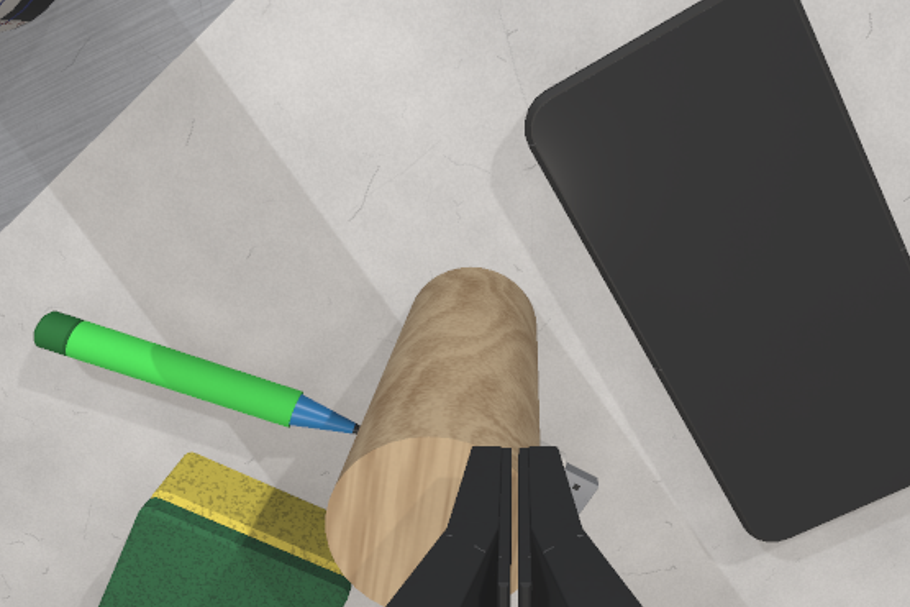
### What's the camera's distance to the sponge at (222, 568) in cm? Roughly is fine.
Looks like 19 cm.

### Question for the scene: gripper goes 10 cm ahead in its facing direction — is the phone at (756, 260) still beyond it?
no

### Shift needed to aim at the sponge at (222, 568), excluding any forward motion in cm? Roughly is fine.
Correction is 8 cm left and 6 cm down.

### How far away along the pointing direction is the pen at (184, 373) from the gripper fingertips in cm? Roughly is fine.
Something like 8 cm.

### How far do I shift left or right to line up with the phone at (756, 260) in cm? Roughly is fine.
6 cm right, roughly.

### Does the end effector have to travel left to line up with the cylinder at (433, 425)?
yes

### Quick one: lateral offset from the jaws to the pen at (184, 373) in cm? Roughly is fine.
For the pen at (184, 373): 9 cm left.

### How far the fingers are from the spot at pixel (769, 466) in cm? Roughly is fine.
Looks like 11 cm.

